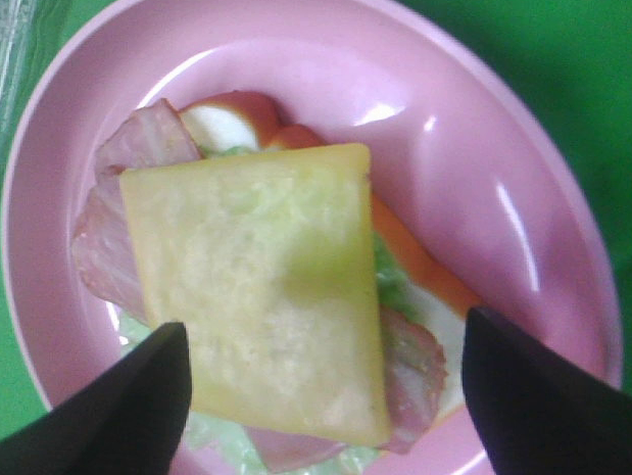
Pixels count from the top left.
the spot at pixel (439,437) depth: 178 millimeters.
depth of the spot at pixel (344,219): 138 millimeters.
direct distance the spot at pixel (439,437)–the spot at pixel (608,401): 107 millimeters.
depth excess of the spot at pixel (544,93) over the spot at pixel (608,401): 61 millimeters.
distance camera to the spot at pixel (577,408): 78 millimeters.
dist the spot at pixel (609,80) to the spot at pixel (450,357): 86 millimeters.
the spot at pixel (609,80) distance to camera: 134 millimeters.
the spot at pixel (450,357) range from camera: 149 millimeters.
